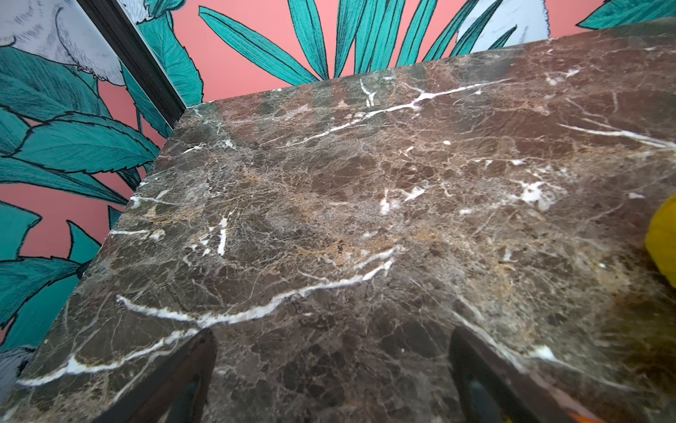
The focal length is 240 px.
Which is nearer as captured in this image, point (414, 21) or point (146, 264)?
point (146, 264)

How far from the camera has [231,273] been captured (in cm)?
18.9

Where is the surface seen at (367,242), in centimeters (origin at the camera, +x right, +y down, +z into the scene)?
(2.7, 2.8, 18.7)

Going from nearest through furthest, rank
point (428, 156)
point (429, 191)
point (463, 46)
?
point (429, 191) → point (428, 156) → point (463, 46)

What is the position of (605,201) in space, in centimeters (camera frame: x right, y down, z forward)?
(20.3, -0.3, 17.7)

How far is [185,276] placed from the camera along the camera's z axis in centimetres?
19.4

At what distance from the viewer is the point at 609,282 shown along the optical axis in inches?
5.70

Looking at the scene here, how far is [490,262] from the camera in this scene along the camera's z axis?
0.16 m

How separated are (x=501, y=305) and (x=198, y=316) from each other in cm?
20.5

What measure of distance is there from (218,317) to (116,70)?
0.36 metres

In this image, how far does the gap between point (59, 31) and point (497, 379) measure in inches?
18.68

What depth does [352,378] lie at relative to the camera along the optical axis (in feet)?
0.45

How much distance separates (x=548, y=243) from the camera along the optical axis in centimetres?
16.5

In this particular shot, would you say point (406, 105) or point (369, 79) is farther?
point (369, 79)

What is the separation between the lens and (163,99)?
0.37m

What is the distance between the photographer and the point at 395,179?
222 millimetres

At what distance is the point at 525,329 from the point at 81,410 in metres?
0.27
